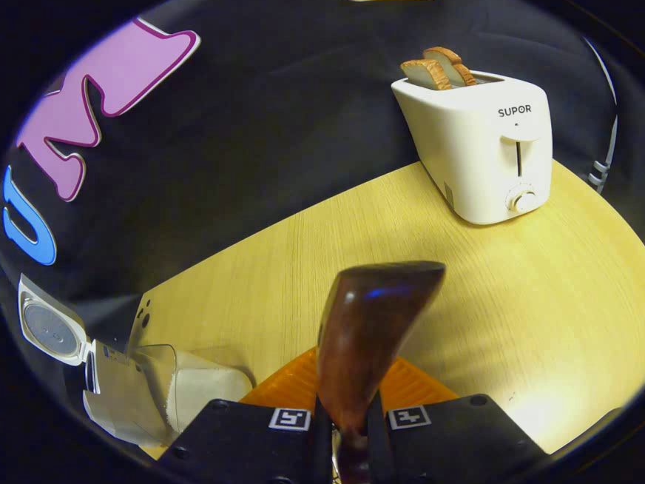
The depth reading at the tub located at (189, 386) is twenty-six centimetres.
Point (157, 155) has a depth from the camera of twenty-six centimetres.
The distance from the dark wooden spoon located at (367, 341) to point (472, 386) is seventeen centimetres.
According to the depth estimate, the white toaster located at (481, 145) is fifteen centimetres from the camera.
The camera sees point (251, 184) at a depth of thirty-six centimetres.
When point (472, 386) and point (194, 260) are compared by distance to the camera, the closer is point (472, 386).
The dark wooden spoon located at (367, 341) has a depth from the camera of six centimetres.
